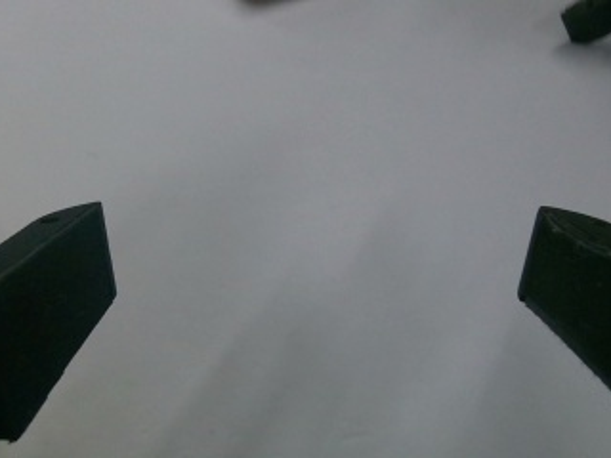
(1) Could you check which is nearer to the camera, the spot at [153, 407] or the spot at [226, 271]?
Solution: spot at [153, 407]
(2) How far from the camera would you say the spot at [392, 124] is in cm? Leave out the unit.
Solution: 19.2
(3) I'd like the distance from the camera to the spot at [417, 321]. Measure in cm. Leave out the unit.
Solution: 14.8
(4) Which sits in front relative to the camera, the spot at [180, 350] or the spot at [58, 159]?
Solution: spot at [180, 350]
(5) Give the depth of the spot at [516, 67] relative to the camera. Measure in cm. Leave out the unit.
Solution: 20.9
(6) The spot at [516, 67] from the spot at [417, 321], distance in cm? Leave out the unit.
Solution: 14.5
